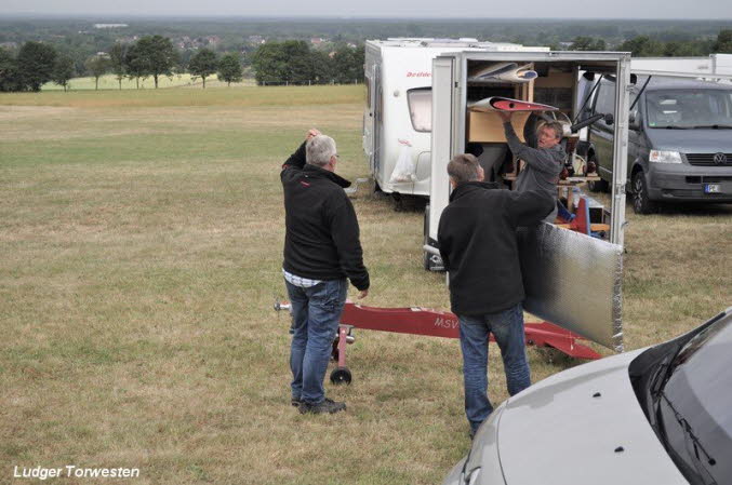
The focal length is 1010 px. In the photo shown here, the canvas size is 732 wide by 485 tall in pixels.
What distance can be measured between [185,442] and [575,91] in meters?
7.11

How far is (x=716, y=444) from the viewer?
3.35m

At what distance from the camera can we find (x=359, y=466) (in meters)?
5.85

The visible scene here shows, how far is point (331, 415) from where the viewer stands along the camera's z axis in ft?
21.6

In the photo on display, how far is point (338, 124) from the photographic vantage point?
38250mm

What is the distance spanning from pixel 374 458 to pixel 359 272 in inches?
44.1

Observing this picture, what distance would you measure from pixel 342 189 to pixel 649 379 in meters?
2.74

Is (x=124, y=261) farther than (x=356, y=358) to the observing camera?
Yes

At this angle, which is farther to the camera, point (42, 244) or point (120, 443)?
point (42, 244)

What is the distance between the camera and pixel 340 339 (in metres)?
7.23

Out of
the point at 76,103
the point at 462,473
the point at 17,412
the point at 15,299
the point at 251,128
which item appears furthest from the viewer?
the point at 76,103

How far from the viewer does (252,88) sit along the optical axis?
253ft

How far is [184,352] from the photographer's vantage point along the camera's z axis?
320 inches

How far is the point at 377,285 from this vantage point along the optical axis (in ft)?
34.7

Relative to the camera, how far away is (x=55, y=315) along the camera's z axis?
9.37 meters

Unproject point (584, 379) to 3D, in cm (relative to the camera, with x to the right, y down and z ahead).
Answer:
(95, 60, 438)

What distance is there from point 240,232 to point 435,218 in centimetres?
446

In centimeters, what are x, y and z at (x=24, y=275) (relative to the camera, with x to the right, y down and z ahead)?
(-385, 38, 1134)

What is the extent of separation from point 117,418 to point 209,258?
567 cm

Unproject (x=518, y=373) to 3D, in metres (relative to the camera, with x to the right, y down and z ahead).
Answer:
(0.91, 0.78, 5.99)

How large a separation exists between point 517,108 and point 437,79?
94 cm

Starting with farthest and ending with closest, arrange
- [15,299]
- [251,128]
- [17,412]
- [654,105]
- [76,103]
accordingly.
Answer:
[76,103]
[251,128]
[654,105]
[15,299]
[17,412]

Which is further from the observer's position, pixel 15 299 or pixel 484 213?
pixel 15 299
